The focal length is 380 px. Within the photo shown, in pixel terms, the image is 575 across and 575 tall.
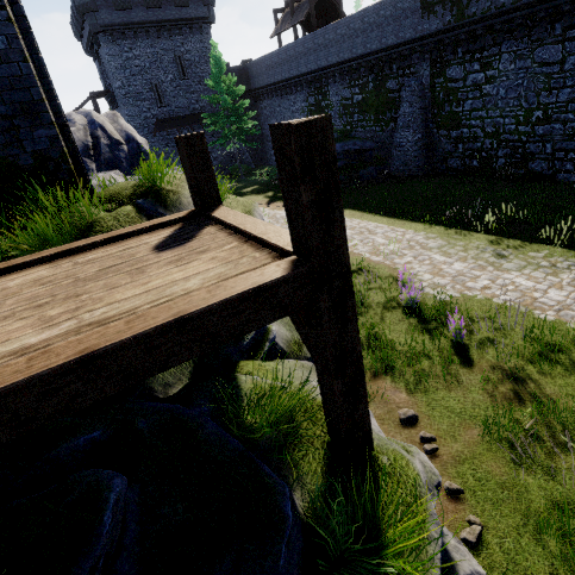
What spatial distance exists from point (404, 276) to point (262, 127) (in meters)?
37.7

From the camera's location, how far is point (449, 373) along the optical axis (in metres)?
7.26

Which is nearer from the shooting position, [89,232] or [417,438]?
[89,232]

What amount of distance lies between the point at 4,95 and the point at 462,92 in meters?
21.7

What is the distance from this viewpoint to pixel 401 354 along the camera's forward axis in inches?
316

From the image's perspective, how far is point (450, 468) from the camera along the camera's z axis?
5556 mm

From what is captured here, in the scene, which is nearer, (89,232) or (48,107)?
(89,232)

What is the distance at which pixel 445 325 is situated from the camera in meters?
8.61

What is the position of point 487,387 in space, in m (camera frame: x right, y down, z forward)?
(3.57, 1.76, 6.75)

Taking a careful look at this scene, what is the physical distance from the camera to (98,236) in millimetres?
5094

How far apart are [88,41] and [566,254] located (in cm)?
4265

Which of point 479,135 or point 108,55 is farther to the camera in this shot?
point 108,55

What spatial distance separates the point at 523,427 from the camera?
18.6ft

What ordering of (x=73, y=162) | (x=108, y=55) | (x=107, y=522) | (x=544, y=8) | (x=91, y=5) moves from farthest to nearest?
(x=108, y=55)
(x=91, y=5)
(x=544, y=8)
(x=73, y=162)
(x=107, y=522)

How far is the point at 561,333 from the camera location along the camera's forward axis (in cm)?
763

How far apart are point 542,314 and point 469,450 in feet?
14.2

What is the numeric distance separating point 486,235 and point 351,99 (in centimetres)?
1988

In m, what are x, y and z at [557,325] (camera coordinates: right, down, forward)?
(5.73, 0.79, 7.91)

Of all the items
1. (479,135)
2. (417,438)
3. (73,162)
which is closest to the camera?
(417,438)

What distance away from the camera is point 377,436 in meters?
4.22

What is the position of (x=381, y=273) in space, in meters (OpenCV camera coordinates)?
(2.94, -0.47, 11.71)

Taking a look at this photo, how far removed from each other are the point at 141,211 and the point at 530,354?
7.60 metres

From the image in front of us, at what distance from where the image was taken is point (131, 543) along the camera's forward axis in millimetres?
2620
